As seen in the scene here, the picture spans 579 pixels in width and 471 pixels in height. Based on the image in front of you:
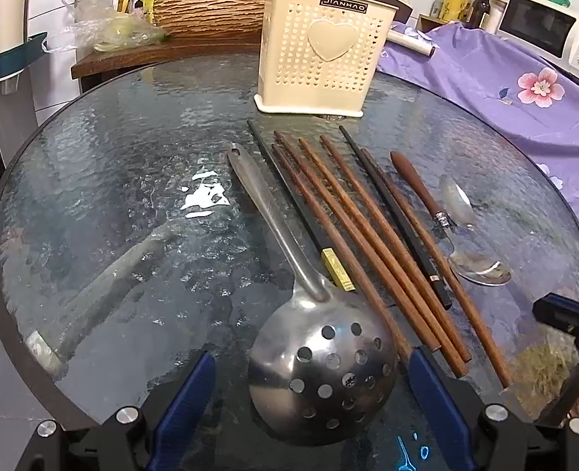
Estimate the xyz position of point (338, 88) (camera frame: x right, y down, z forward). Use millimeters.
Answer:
(56, -179, 347)

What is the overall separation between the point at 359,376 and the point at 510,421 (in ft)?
0.192

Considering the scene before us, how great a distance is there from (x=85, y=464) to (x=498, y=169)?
0.491 m

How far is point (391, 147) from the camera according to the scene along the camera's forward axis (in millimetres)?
334

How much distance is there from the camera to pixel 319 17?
273 millimetres

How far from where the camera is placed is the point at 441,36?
96.0 cm

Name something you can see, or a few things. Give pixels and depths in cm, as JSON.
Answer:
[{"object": "chopsticks", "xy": [367, 240], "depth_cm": 20.6}, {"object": "table", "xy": [112, 189], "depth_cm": 22.5}, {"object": "skimmer", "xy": [320, 373], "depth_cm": 10.2}, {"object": "holder", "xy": [324, 49], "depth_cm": 30.3}]

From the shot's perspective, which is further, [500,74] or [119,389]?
[500,74]

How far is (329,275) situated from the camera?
0.605ft

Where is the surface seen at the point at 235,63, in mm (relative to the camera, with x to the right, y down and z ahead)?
(-109, -332, 532)

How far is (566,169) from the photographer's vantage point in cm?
55.7

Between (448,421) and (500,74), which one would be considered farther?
(500,74)

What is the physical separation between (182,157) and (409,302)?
0.222 metres

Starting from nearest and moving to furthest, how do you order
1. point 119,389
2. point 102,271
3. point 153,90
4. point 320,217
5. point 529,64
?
point 119,389, point 102,271, point 320,217, point 153,90, point 529,64

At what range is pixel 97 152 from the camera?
26.7cm

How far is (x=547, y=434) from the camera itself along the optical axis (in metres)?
0.053

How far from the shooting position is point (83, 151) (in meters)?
0.267

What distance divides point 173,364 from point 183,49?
0.795 meters
